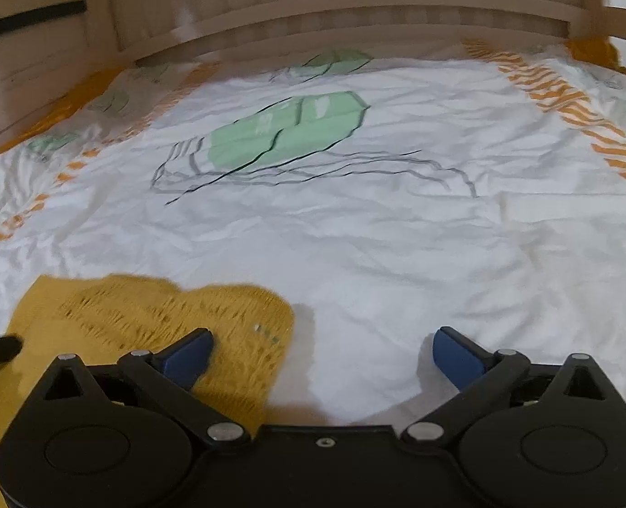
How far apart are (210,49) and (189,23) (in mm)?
140

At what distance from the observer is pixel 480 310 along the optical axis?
136 millimetres

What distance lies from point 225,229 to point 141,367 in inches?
6.82

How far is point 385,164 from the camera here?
0.898 feet

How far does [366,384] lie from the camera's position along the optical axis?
118mm

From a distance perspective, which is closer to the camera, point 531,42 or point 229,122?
point 229,122

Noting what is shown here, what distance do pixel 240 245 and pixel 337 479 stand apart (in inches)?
7.37

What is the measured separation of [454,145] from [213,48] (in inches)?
43.47

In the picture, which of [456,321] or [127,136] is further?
[127,136]

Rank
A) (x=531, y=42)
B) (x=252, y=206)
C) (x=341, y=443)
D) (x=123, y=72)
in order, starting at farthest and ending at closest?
1. (x=123, y=72)
2. (x=531, y=42)
3. (x=252, y=206)
4. (x=341, y=443)

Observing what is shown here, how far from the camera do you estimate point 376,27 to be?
89.2 cm

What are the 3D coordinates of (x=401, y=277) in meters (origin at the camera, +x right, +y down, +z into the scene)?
(0.044, 0.012, 0.164)

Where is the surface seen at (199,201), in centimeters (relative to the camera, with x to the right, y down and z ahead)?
(-10.3, -4.7, 29.5)

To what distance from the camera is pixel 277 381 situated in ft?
0.412

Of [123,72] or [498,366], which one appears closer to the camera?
[498,366]

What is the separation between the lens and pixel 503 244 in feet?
0.560

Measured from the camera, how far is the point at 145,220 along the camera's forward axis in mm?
288

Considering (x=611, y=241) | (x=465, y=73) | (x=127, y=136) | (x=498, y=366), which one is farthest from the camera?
(x=127, y=136)

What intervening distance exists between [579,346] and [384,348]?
86 mm

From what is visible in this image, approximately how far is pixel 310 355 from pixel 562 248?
15.2cm

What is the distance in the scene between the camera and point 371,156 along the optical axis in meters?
0.291

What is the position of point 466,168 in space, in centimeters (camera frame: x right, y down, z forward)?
(12.2, -6.8, 24.6)

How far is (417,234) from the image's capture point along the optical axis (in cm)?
19.1
